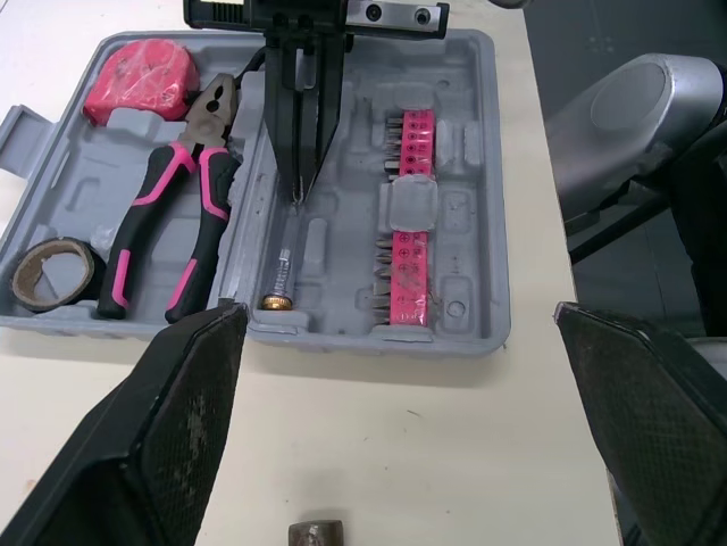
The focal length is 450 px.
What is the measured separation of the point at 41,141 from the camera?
0.246m

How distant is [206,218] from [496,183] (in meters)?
0.143

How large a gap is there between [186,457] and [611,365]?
7.3 centimetres

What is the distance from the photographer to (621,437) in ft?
0.252

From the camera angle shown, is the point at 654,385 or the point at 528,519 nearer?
the point at 654,385

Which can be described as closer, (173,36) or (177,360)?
(177,360)

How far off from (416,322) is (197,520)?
5.21 inches

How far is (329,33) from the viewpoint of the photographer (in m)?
0.196

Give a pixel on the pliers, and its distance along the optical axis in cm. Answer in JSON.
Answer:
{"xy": [142, 220], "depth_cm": 21.8}

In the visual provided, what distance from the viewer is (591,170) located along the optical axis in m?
0.362

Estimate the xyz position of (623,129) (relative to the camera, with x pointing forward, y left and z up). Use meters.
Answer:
(0.340, -0.200, 0.114)

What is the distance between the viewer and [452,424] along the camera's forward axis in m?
0.189

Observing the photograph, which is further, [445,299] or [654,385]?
[445,299]

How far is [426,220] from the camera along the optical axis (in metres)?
0.209

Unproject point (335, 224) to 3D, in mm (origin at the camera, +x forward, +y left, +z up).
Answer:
(224, 14, 26)

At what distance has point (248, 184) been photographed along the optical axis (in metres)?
0.224

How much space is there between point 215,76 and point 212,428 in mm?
242

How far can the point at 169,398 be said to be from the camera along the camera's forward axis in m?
0.062
